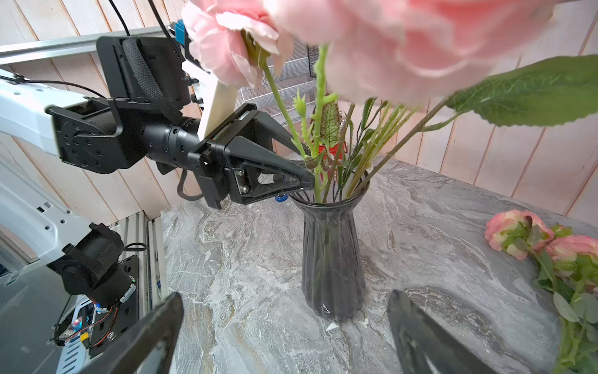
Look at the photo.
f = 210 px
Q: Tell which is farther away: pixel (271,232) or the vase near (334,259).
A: Pixel (271,232)
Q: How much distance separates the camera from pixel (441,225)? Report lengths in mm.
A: 438 mm
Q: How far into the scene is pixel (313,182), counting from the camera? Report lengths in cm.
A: 19.1 cm
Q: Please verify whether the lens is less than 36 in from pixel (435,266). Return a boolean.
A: True
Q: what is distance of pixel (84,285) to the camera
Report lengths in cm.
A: 34.7 cm
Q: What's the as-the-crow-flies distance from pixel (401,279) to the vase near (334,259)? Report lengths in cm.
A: 17.4 cm
